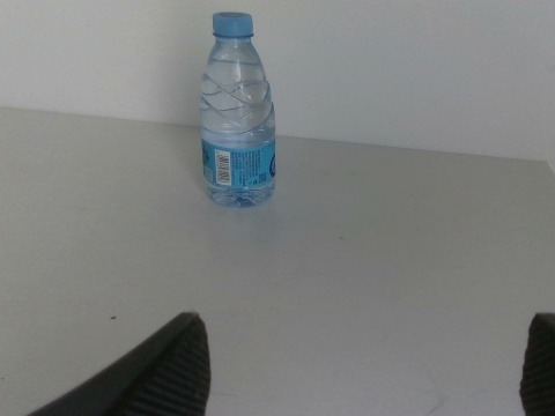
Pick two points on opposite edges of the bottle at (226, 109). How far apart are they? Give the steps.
True size ≈ 6.4 cm
Opposite edges: (200, 109), (273, 109)
Apparent size = 273 - 200 = 73 px
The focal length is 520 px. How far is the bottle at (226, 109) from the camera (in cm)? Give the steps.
Depth = focal length · true size / apparent size = 520 · 6.4 / 73 = 45.6 cm
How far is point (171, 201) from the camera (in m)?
0.497
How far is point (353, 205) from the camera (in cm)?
52.0
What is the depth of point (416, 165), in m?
0.620
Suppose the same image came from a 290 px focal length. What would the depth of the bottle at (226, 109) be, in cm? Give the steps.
Depth = focal length · true size / apparent size = 290 · 6.4 / 73 = 25.4 cm
